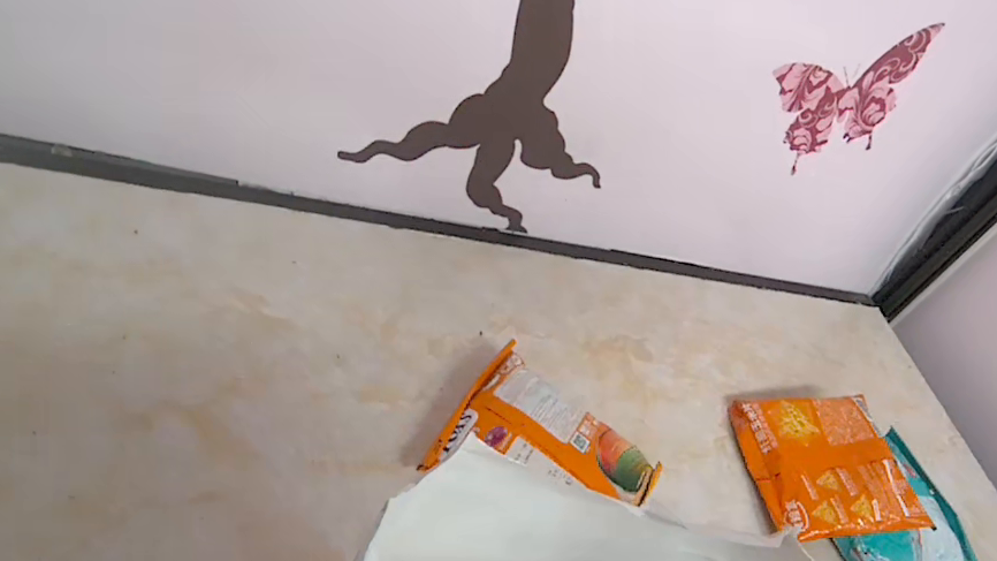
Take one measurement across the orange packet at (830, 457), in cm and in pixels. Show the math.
Real size ≈ 12.4 cm
Opposite edges: (826, 398), (837, 536)
Apparent size = sqrt((837 - 826)^2 + (536 - 398)^2) = 138 px
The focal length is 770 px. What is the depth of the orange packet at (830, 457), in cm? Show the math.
Distance = focal length * real size / apparent size = 770 * 12.4 / 138 = 69.2 cm
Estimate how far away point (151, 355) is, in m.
0.47
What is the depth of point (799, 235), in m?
0.92
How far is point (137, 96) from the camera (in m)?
0.55
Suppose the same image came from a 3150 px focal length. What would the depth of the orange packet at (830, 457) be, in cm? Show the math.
Distance = focal length * real size / apparent size = 3150 * 12.4 / 138 = 283.0 cm
